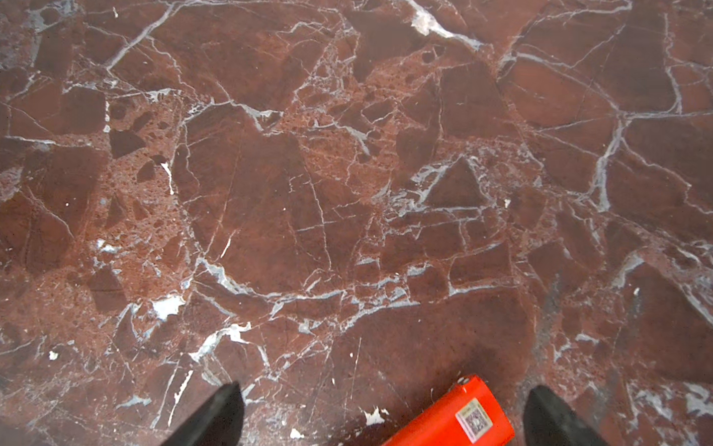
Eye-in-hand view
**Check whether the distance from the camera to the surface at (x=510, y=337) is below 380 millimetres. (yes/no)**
Yes

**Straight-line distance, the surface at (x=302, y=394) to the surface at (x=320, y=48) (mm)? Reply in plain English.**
roughly 253 millimetres

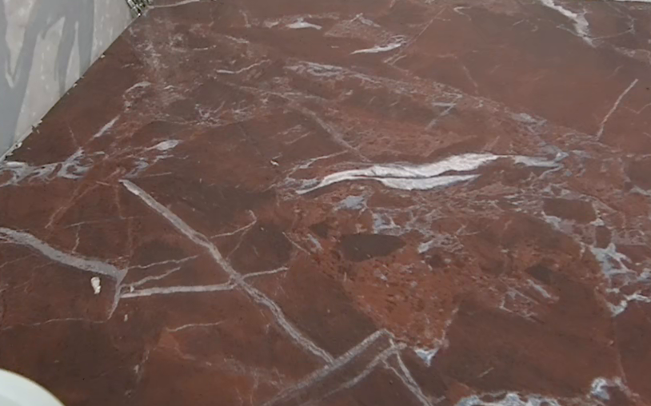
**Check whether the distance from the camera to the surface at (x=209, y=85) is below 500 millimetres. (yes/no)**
Yes

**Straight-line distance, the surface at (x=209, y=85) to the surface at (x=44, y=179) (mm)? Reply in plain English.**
roughly 114 millimetres

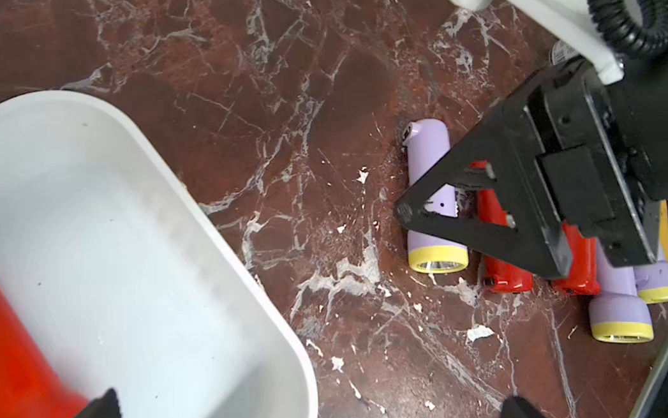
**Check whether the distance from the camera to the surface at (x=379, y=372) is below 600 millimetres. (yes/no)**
Yes

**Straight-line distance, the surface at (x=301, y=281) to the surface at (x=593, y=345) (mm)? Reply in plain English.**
roughly 293 millimetres

